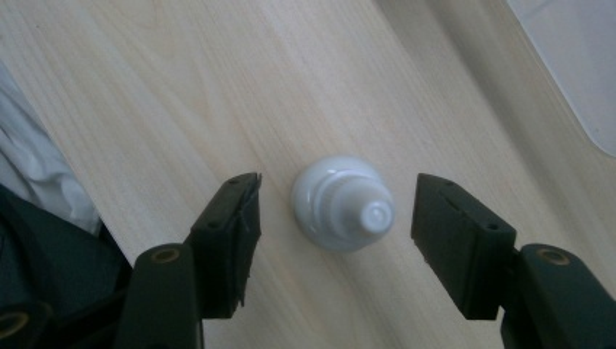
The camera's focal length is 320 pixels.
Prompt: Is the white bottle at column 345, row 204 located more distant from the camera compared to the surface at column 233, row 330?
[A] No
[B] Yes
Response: A

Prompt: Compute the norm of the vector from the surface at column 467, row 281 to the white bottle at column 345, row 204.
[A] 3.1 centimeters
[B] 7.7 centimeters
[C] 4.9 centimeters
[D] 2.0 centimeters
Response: C

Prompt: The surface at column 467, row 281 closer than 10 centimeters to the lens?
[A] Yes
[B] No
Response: A

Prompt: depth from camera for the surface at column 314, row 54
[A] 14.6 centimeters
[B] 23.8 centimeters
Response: A

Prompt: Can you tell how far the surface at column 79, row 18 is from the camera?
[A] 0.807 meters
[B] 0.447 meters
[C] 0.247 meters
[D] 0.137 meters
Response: D

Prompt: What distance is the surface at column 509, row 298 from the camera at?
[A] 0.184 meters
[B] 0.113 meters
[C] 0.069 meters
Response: C

